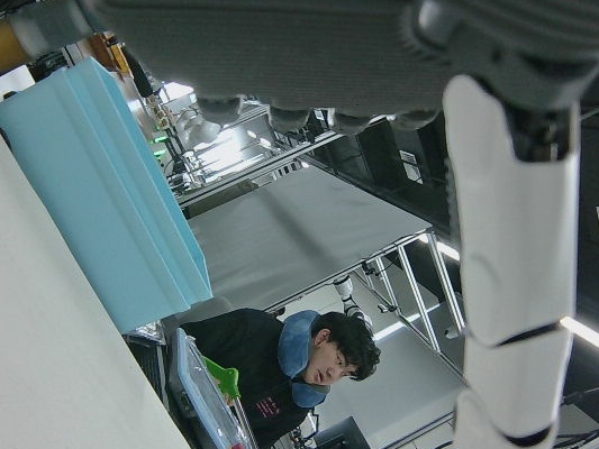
Depth estimate for the spot at pixel 119,284, please.

628 mm

what is distance between the spot at pixel 96,67 and the person located at 297,363

1169 mm

Does the person located at 297,363 fall at a range of less than 3000 mm from the camera?

yes

For this image, is the camera closer to the spot at pixel 101,165 or not, when compared with the spot at pixel 198,72?

no

Tell me the distance between the camera and the spot at pixel 101,282.

622 mm

Give the 3D distance separating the spot at pixel 292,330 and the spot at pixel 198,72.

1551 mm

I want to know how far the spot at pixel 96,67 is from the camera.

591 mm

